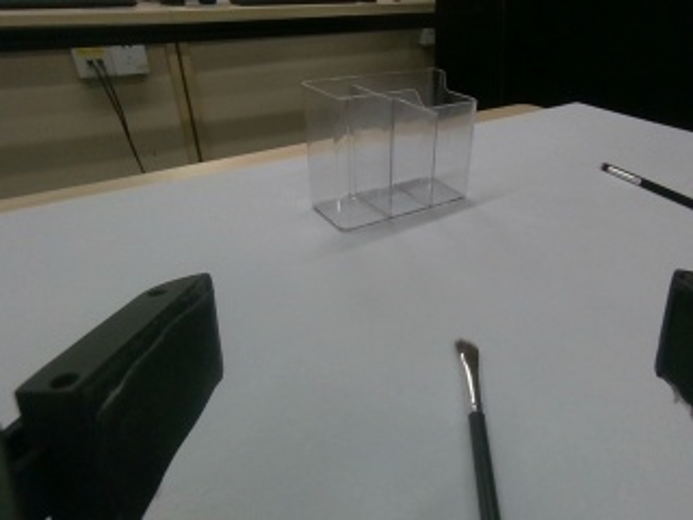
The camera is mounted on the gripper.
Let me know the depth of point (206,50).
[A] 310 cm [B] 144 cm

B

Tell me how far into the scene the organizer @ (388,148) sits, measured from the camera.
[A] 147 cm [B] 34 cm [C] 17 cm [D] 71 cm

B

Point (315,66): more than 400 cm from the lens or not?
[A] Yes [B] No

B

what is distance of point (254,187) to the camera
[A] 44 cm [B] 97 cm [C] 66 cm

A

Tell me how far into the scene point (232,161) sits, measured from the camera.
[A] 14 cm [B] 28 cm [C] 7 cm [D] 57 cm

D

